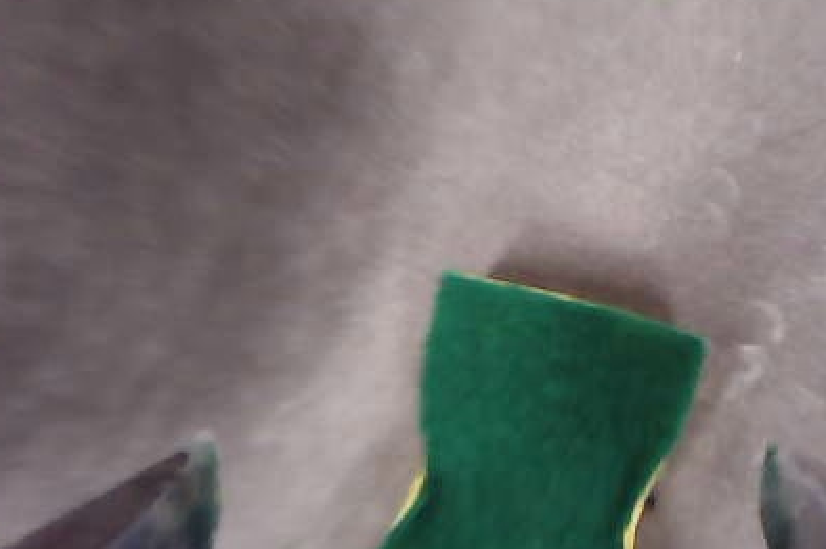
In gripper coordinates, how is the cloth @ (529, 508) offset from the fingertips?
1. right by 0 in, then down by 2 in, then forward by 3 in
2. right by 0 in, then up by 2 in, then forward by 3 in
1. right by 0 in, then down by 2 in, then forward by 3 in

